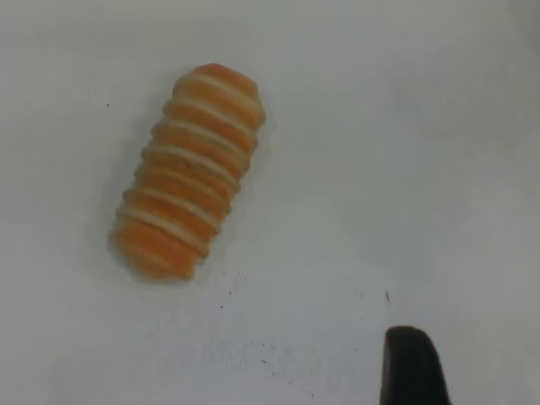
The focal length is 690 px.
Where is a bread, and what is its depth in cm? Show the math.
Location: (196, 157)
Edge pixels: (145, 275), (234, 71)
Apparent span = √((234 - 145)² + (275 - 71)²) = 223 px
True span ≈ 14.7 cm
Distance = focal length · true span / apparent span = 690 · 14.7 / 223 = 45.5 cm
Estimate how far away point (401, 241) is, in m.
0.470
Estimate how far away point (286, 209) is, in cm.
46.3
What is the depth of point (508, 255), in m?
0.481
